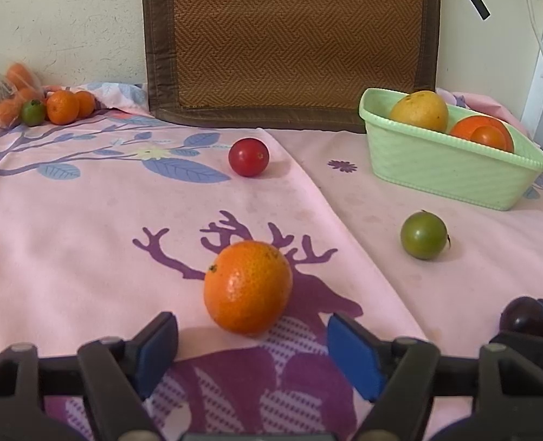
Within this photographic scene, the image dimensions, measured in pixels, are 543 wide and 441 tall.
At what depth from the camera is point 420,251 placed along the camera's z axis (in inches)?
8.85

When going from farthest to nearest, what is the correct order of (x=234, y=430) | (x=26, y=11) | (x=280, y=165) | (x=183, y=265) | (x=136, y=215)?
(x=26, y=11) > (x=280, y=165) > (x=136, y=215) > (x=183, y=265) > (x=234, y=430)

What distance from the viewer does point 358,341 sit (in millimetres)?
120

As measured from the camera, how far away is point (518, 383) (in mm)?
75

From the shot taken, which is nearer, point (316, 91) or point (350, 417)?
point (350, 417)

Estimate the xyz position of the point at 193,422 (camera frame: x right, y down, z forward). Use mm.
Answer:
(-27, 71, 129)

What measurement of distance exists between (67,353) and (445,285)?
19.5cm

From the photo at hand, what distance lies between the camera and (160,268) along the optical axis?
0.647 feet

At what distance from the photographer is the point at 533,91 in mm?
595

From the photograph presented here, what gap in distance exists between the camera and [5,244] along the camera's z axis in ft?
0.63

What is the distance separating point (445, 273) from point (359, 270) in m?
0.06

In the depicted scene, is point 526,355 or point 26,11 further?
point 26,11

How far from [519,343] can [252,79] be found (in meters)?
0.42

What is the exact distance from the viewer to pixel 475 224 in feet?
0.91

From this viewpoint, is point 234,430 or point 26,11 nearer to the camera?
point 234,430

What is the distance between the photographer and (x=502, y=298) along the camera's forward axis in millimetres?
207

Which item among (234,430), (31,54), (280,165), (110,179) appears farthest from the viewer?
(31,54)

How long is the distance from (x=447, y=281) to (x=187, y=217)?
0.522 feet

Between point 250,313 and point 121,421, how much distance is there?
0.298 ft

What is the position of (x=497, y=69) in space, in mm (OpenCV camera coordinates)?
(382, -254, 569)

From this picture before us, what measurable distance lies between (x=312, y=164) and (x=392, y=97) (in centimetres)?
16.8

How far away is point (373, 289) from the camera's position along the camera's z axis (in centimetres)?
20.0

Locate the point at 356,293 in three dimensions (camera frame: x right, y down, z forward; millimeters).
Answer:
(43, 37, 199)
